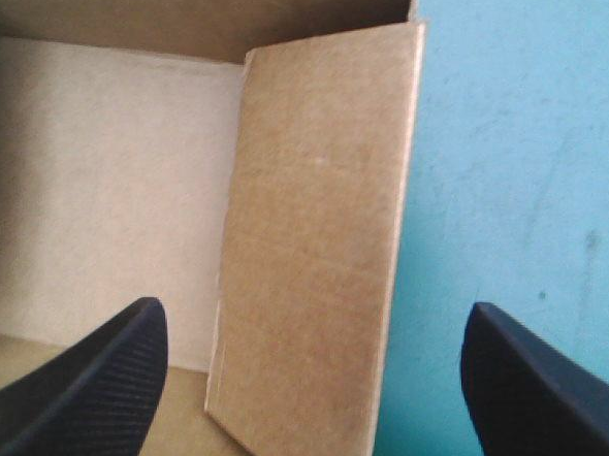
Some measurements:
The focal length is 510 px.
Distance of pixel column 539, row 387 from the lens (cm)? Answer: 8.8 centimetres.
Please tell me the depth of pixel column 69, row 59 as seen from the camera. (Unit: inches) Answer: 11.2 inches.
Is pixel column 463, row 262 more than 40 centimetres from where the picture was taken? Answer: No.
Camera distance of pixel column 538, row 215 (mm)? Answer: 266 millimetres.
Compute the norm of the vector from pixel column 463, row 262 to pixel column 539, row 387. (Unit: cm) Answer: 19.0 centimetres.
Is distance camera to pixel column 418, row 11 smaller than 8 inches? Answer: No.
